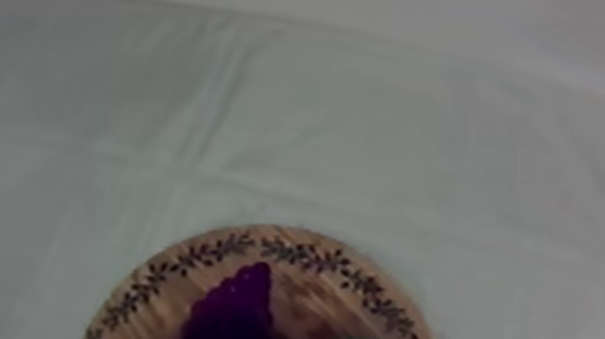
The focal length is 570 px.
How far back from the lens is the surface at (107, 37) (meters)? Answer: About 0.635 metres.
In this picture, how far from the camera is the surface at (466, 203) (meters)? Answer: About 0.496 metres.
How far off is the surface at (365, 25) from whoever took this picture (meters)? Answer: About 0.589 metres.
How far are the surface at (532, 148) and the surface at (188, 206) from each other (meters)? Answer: About 0.330 metres.
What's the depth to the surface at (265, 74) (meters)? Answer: About 0.583 metres.
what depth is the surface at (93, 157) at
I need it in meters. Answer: About 0.553 metres.
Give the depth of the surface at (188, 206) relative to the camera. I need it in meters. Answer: About 0.518 metres.
